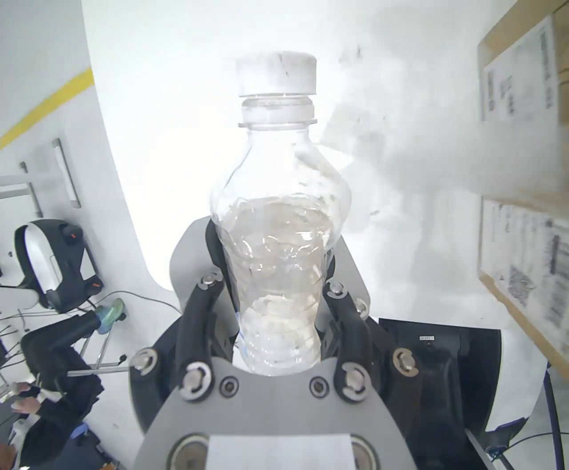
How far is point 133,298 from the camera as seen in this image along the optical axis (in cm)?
161.9

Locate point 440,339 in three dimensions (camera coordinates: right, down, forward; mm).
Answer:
(508, 316, 627)

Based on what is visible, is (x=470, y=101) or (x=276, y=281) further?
(x=470, y=101)

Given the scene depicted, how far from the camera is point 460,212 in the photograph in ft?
0.724

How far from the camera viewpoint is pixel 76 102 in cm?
115.5

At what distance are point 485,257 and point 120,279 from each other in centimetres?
200.7

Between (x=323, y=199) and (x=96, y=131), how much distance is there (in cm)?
164.5

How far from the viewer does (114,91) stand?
32.7cm

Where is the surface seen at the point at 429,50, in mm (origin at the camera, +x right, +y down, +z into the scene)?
(146, -179, 185)

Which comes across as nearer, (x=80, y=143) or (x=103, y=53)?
(x=103, y=53)

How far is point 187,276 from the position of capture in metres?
0.097

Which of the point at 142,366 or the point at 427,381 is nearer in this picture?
the point at 142,366

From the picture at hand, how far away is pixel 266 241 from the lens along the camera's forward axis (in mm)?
88

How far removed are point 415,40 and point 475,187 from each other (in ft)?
0.516

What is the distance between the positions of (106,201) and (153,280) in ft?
1.974

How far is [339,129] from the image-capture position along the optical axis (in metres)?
0.236

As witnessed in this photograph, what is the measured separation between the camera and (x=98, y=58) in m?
0.318
